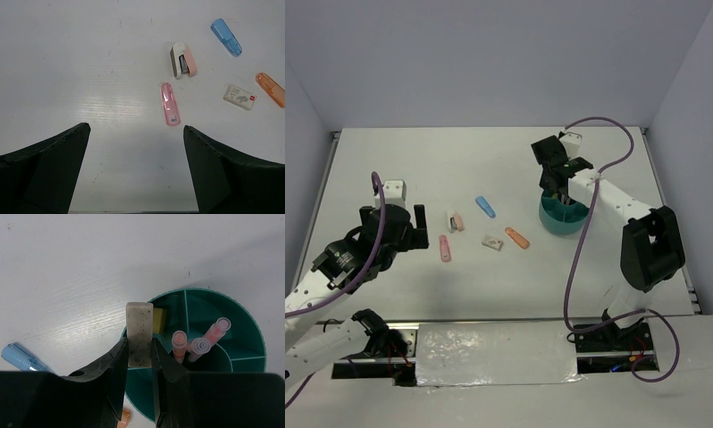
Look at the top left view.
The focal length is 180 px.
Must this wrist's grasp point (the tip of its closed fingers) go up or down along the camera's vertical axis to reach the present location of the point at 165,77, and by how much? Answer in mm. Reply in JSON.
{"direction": "up", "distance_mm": 79}

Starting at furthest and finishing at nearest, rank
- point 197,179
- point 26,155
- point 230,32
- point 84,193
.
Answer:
point 230,32
point 84,193
point 197,179
point 26,155

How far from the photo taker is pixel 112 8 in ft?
1.19

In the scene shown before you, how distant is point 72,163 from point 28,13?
38.2 cm

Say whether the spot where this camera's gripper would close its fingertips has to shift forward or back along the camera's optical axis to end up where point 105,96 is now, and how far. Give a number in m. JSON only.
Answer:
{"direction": "forward", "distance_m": 0.196}

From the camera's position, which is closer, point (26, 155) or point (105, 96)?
point (26, 155)

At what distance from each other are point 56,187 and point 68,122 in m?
0.26

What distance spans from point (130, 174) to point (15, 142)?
0.23 metres

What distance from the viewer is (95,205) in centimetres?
32.9

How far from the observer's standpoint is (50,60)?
348mm

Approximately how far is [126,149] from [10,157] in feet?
0.89

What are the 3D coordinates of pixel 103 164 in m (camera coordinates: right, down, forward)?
(-0.076, 0.108, 0.335)

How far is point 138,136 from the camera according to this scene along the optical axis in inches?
13.44

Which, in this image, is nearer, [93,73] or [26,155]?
[26,155]

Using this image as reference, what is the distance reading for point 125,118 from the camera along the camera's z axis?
34.3 centimetres

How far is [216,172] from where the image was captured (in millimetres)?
84

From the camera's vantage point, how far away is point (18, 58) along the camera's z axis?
1.137 ft

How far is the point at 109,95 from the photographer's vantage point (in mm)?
346

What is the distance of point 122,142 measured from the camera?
1.113ft

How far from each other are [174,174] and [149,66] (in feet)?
0.72

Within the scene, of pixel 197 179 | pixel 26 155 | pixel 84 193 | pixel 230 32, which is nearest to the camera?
pixel 26 155

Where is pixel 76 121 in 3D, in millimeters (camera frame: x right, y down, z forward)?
(-128, 26, 340)

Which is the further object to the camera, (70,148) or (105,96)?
(105,96)

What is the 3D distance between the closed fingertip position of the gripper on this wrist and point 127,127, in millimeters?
195

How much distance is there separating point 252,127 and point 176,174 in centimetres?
17.9

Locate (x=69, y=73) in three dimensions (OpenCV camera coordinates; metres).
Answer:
(-0.145, -0.070, 0.347)

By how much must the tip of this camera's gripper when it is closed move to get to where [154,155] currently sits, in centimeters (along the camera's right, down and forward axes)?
(2.9, 7.5, 19.0)
